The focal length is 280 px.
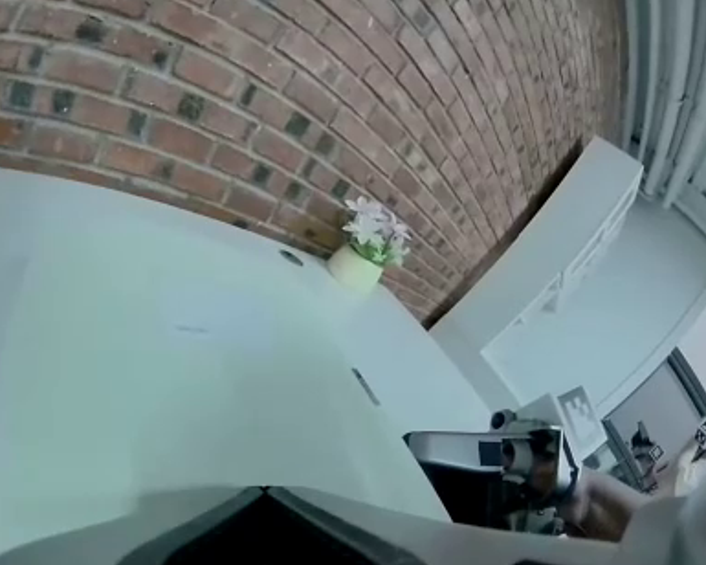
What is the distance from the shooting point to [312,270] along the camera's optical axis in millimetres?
598

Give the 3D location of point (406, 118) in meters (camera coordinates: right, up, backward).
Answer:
(0.137, 0.382, -0.651)

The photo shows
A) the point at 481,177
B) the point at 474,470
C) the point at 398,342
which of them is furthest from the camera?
the point at 481,177

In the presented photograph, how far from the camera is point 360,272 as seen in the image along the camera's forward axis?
0.657m

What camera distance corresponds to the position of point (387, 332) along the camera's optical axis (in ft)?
1.988

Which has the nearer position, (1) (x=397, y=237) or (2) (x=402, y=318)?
(1) (x=397, y=237)

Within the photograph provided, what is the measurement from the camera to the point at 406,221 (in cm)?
88.3

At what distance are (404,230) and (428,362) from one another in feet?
1.004

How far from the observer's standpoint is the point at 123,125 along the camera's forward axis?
323mm

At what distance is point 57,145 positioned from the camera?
0.263 meters

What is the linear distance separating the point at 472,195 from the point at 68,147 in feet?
3.588

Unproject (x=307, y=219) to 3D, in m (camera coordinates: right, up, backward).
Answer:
(-0.103, 0.152, -0.662)

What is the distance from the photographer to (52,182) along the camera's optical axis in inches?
10.02

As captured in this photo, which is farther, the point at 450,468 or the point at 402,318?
the point at 402,318

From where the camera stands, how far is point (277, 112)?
0.478m

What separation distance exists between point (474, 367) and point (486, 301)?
29.7 cm

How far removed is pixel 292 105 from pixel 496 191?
0.864m
